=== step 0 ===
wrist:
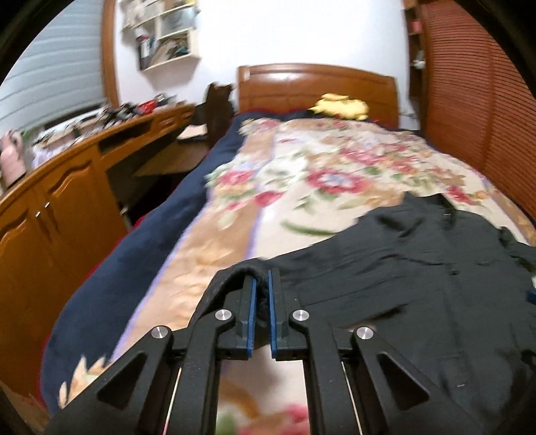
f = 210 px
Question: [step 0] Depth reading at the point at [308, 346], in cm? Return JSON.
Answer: {"estimate_cm": 6.4}

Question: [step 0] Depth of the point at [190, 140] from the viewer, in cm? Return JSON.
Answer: {"estimate_cm": 123.1}

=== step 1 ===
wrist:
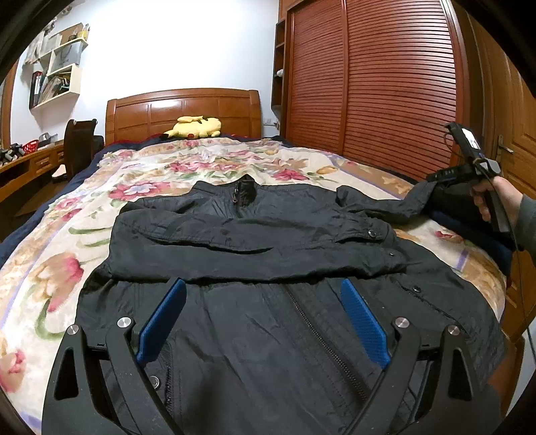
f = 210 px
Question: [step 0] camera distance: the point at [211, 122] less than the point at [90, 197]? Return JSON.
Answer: {"estimate": false}

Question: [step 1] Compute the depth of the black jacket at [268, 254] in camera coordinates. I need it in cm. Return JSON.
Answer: {"estimate_cm": 28.5}

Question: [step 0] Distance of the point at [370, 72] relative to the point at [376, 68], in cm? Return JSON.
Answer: {"estimate_cm": 10.5}

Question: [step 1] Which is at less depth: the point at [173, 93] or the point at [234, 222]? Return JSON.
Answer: {"estimate": "point at [234, 222]"}

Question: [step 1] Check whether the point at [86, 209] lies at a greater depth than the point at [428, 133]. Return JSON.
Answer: {"estimate": false}

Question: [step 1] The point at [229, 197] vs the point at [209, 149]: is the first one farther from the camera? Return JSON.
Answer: {"estimate": false}

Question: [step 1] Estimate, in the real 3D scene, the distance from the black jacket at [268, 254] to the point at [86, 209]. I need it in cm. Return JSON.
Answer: {"estimate_cm": 50.8}

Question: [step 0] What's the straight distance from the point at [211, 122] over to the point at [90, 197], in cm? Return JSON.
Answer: {"estimate_cm": 69.8}

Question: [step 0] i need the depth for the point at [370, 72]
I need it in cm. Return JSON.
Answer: {"estimate_cm": 123.3}

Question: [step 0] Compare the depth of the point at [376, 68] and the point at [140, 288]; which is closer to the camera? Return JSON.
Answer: {"estimate": "point at [140, 288]"}

